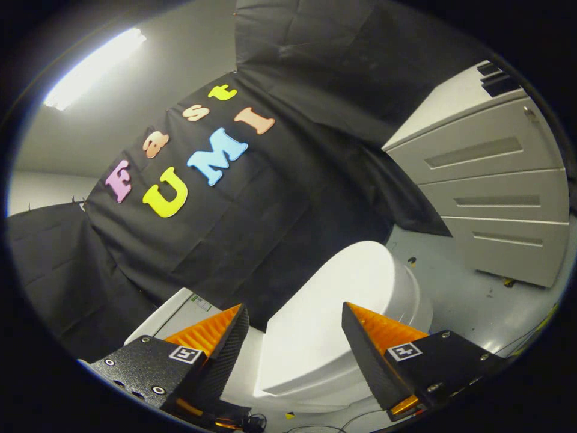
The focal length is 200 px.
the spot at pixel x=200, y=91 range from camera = 1377 mm
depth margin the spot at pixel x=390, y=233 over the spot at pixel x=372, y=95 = 386 mm
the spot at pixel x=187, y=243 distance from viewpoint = 1111 mm
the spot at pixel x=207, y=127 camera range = 1264 mm
